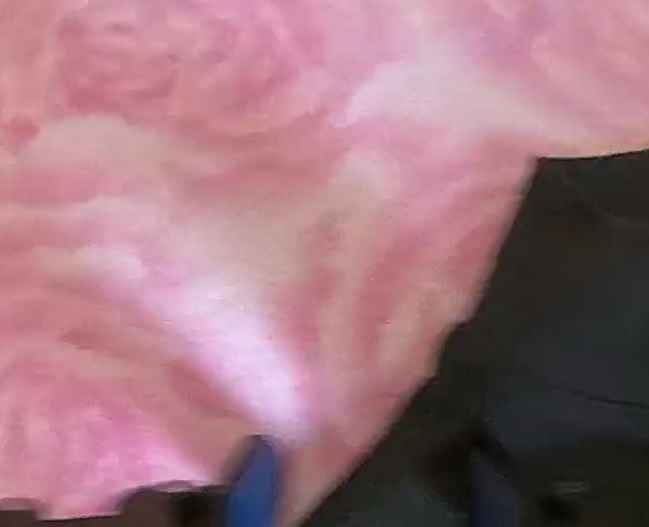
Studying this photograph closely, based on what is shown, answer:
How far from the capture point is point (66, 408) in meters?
0.161

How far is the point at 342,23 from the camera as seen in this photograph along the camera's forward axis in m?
0.200

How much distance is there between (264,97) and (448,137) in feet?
0.160

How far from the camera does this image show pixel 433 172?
18.2cm

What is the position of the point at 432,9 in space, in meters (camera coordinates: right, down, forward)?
(0.030, -0.073, 0.201)

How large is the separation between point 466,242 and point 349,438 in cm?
5.4

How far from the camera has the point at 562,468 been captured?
148 millimetres

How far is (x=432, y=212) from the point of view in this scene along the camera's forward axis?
17.7 cm

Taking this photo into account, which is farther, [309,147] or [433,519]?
[309,147]

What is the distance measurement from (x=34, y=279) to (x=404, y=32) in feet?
0.387

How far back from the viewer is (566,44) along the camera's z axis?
19.7 cm

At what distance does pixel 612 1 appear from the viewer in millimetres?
204

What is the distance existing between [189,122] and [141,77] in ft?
0.070

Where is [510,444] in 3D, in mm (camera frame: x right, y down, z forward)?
(39, 38, 149)

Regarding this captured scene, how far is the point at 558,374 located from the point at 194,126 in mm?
108

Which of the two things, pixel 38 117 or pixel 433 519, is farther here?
pixel 38 117

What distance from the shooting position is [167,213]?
17.8 cm

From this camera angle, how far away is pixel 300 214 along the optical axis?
0.583 feet

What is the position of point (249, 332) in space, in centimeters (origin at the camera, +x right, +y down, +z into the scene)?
(-1.7, 1.5, 16.7)

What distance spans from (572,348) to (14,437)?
0.420 feet

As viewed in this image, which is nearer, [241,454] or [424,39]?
[241,454]
